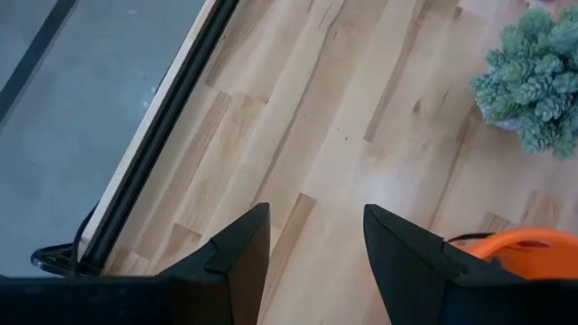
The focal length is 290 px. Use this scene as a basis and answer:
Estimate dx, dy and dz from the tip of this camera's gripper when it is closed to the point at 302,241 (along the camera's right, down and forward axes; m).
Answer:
(0.004, 0.075, 0.253)

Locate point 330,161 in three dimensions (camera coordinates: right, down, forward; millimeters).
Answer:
(49, -6, 373)

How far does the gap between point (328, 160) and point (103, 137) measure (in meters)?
1.21

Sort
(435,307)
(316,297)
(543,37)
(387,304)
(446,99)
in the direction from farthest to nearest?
(446,99), (316,297), (543,37), (387,304), (435,307)

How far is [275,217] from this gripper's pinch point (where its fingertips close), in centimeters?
26.2

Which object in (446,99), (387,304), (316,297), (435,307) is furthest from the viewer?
(446,99)

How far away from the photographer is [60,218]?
1.20 meters

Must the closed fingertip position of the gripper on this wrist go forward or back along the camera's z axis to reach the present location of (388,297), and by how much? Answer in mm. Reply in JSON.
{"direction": "back", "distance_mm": 24}

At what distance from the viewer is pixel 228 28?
15.48 inches

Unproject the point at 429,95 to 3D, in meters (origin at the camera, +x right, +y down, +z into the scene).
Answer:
(0.180, -0.092, 0.380)

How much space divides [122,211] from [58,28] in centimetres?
142.8

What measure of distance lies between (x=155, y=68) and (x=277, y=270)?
1.20 meters

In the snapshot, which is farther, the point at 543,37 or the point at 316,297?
the point at 316,297

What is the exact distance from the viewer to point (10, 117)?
1.26m

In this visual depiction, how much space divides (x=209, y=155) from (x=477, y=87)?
0.32 meters

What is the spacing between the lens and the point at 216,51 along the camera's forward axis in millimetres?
390

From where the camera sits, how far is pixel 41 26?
1.30m

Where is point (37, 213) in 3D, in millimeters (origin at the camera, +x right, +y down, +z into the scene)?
(-1060, 201, 1207)

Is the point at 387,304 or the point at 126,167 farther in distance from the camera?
the point at 126,167

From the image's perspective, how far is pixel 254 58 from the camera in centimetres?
38.8

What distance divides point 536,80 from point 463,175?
0.14 metres

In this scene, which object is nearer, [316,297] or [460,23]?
[316,297]

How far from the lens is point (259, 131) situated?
1.240 feet

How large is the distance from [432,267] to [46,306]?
0.07m

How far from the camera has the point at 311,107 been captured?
380 millimetres

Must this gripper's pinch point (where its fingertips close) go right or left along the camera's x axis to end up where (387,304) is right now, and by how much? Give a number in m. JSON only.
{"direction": "right", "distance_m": 0.019}

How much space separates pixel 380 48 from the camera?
38.8cm
